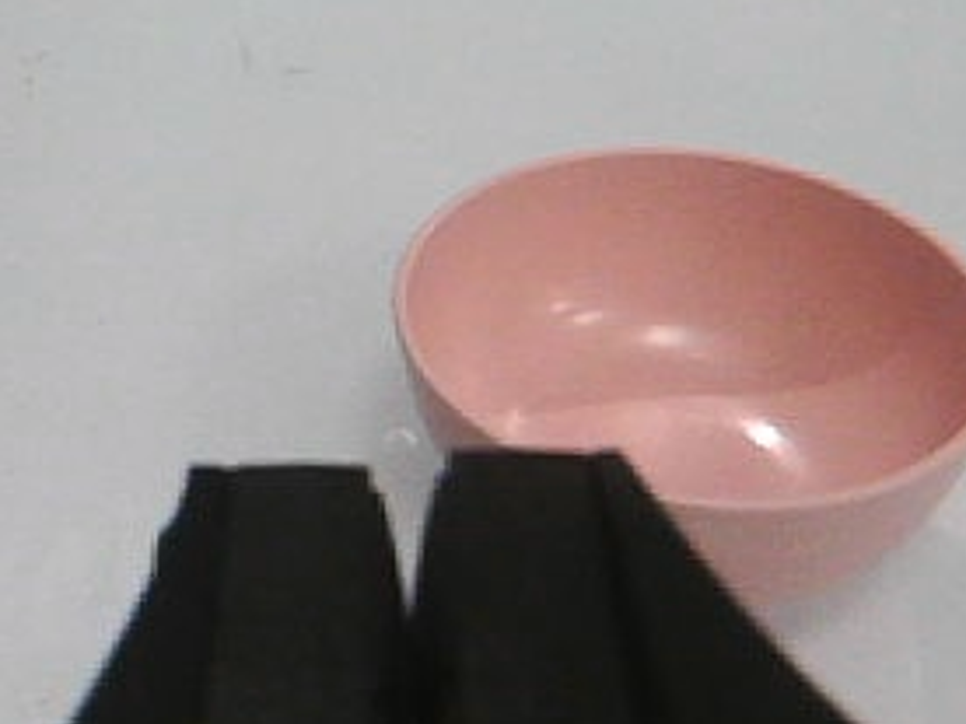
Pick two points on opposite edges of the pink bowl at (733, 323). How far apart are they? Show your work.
Actual span ≈ 13.4 cm
Edge pixels: (442, 210), (953, 477)
Span in the image = √((953 - 442)² + (477 - 210)²) = 577 px
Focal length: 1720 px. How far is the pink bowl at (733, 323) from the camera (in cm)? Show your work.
Distance from the camera = focal length × actual span / span in the image = 1720 × 13.4 / 577 = 39.9 cm
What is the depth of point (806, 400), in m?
0.43
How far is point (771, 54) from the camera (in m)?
0.62
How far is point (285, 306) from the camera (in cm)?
48.4
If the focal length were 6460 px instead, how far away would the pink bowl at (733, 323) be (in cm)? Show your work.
Distance from the camera = focal length × actual span / span in the image = 6460 × 13.4 / 577 = 150.0 cm
